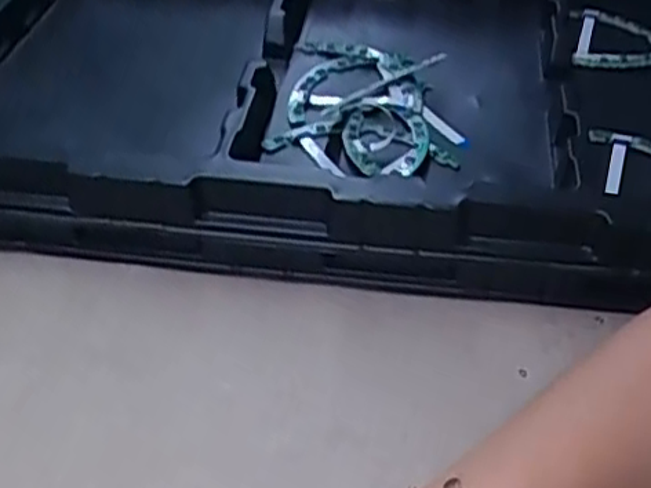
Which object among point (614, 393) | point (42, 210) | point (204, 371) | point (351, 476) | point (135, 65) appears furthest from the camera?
point (135, 65)

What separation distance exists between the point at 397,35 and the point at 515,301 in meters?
0.191

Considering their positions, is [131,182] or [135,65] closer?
[131,182]

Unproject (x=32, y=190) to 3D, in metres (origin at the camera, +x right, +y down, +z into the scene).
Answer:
(-0.130, -0.024, 0.373)

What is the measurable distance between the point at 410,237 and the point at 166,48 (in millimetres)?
208

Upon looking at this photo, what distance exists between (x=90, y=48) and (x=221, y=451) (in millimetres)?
269

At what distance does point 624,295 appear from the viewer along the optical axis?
358 mm

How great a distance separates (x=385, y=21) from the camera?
499 mm

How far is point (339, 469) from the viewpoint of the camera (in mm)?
305

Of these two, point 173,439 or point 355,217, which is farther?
point 355,217

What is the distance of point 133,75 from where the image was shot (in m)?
0.464

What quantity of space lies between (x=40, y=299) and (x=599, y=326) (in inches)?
9.66

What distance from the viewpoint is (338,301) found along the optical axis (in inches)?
14.54

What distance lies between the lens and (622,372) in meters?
0.263

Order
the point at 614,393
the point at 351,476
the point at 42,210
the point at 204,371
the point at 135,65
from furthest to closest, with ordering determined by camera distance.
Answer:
the point at 135,65, the point at 42,210, the point at 204,371, the point at 351,476, the point at 614,393

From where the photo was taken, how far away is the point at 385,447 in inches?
12.16

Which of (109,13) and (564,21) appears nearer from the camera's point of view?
(564,21)

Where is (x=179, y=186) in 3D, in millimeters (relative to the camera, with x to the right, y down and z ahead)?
(-62, -25, 357)

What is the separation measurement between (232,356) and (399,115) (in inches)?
6.21

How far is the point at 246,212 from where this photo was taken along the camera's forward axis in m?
0.364

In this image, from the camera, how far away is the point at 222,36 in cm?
47.5

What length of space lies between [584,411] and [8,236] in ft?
0.885

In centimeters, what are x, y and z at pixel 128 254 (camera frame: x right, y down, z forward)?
(-9.0, 0.5, 38.3)
